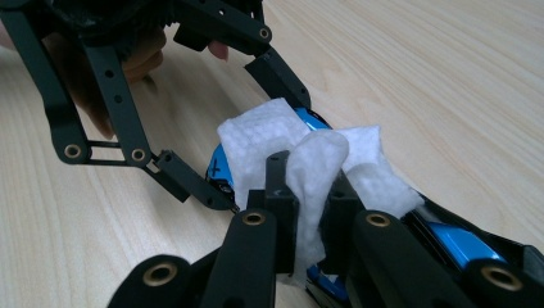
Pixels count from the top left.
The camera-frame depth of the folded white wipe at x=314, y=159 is seventy-six millimetres.
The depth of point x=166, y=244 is one hundred thirty-nine millimetres.
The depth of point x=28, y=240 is one hundred forty-one millimetres.
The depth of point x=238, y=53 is two hundred eighteen millimetres.
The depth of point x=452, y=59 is two hundred eight millimetres.
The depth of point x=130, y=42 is one hundred eighteen millimetres.
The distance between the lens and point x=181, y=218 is one hundred forty-six millimetres.
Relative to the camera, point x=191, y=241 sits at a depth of one hundred thirty-nine millimetres.
